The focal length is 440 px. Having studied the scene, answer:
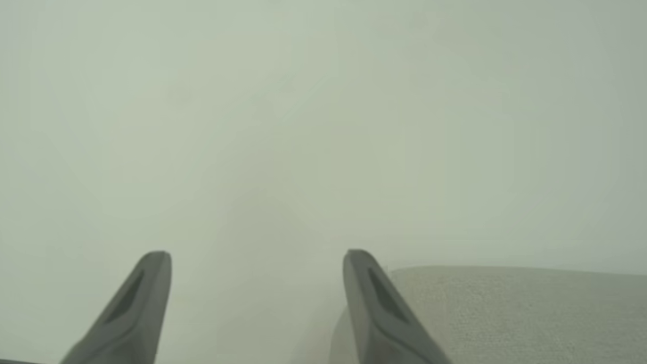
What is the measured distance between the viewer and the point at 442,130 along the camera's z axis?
564 millimetres

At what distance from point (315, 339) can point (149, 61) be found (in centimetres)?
46.3

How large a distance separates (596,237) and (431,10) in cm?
35.8

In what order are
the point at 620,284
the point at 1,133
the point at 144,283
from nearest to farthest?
the point at 144,283 < the point at 620,284 < the point at 1,133

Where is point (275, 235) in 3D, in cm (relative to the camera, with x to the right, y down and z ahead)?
(-6.7, 7.4, 61.3)

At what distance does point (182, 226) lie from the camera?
2.013 ft

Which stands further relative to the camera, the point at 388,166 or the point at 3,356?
the point at 3,356

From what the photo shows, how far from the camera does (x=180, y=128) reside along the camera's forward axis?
0.573 meters

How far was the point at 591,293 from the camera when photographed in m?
0.466

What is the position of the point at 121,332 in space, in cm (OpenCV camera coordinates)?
(-4.0, 2.9, 7.9)

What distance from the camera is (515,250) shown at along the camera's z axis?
60.4 centimetres

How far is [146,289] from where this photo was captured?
91 mm

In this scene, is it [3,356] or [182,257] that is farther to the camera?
[3,356]

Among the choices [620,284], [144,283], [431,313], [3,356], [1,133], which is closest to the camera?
[144,283]

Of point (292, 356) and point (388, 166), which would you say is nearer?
point (388, 166)

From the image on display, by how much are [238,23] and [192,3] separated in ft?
0.190

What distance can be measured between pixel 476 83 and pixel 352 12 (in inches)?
6.48

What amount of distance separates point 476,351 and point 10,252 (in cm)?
69.1

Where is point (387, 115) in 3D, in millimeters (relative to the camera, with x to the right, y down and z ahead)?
(76, -79, 561)

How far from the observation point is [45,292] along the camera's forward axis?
657 mm

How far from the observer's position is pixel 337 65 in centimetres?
54.7

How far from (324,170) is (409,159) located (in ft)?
0.351

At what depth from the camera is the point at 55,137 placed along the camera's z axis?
0.582 metres
